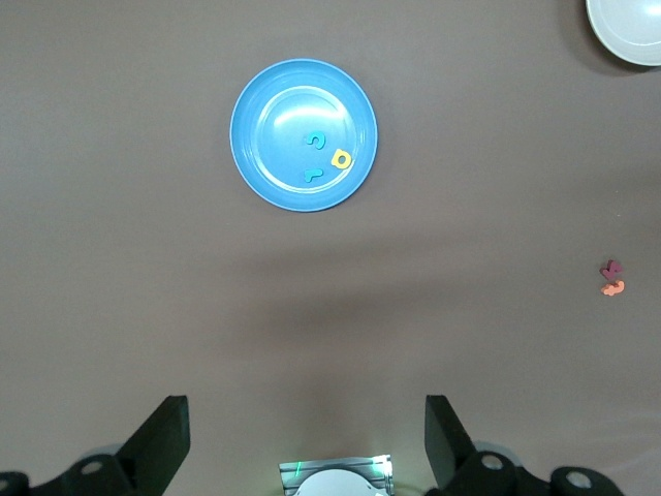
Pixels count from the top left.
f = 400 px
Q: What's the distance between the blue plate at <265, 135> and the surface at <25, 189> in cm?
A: 36.7 centimetres
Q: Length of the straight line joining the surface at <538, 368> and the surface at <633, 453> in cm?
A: 24.0 centimetres
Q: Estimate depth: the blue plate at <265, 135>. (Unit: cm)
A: 55.1 centimetres
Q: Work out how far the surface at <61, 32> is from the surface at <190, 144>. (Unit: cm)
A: 21.6 centimetres
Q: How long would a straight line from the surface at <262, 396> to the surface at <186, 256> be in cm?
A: 26.0 centimetres
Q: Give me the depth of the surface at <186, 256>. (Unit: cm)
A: 60.3 centimetres
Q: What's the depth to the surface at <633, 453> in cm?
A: 67.7 centimetres
